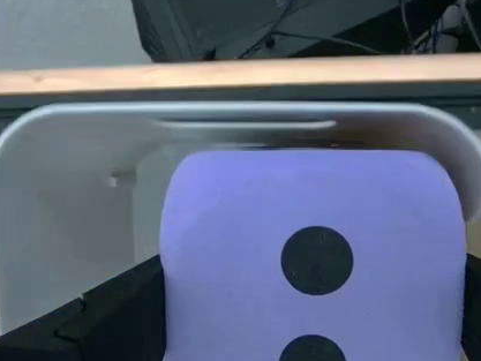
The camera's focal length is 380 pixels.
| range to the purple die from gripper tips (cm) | 2.2 |
